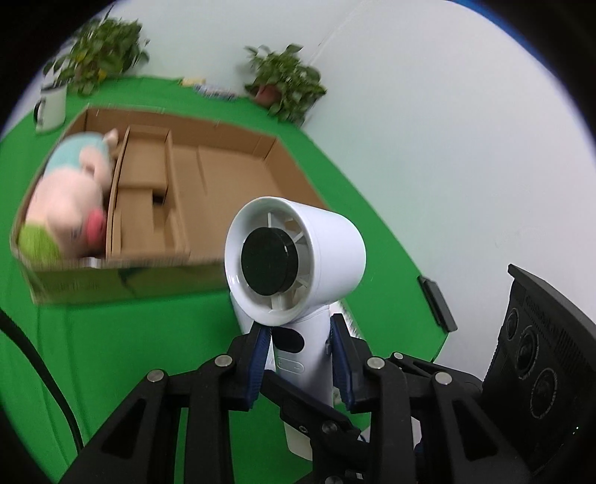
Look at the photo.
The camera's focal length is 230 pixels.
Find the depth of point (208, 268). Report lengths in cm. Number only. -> 23.2
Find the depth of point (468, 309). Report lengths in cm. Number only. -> 52.9
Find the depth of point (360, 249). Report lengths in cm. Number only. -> 11.2
